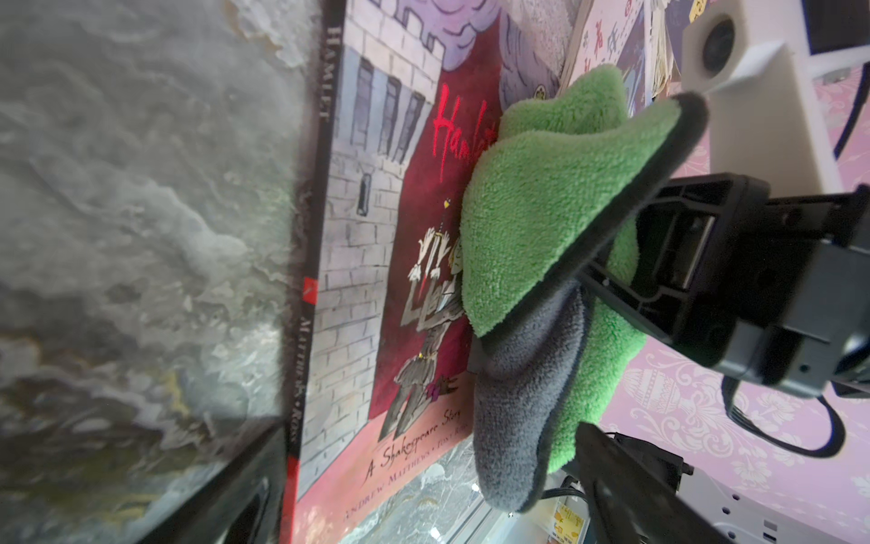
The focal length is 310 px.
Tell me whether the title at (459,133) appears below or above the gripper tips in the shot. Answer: above
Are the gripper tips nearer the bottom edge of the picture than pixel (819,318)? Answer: yes
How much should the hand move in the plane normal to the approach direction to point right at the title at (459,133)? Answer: 11 millimetres right and 78 millimetres up
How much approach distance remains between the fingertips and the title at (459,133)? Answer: 73 millimetres
